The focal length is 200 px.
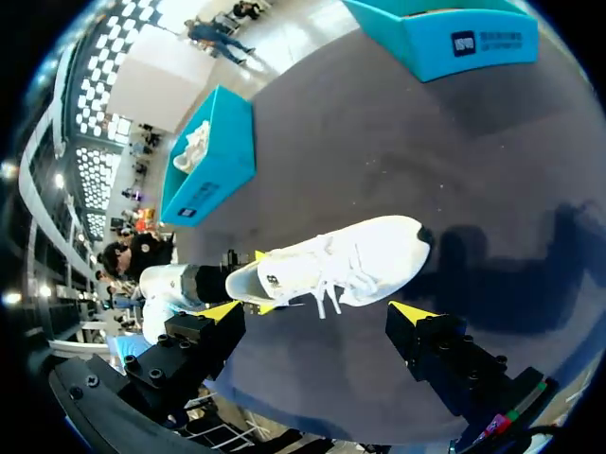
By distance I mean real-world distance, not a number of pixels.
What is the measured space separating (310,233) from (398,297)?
18.0 centimetres

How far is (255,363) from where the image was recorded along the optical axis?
39.3 centimetres

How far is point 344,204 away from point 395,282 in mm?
152

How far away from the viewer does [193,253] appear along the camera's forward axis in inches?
24.03

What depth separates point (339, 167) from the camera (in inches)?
12.81

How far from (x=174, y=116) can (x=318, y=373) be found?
6.308 m

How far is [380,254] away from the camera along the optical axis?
209 millimetres

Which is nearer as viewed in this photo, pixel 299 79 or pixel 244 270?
pixel 244 270

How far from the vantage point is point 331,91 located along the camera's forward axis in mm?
354

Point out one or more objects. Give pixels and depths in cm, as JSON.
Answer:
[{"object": "shoe", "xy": [360, 260], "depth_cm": 21.6}]

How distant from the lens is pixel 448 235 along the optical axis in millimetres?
224

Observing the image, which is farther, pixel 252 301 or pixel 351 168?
pixel 351 168

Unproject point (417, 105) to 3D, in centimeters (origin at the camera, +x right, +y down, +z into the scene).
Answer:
(17.0, -21.5, 25.4)

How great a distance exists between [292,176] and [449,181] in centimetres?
28.3

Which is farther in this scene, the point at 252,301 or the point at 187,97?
the point at 187,97

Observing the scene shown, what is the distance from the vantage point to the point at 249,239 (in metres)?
0.433

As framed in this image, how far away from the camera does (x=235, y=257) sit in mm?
351

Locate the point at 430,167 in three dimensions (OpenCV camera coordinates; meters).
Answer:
(0.164, -0.093, 0.243)
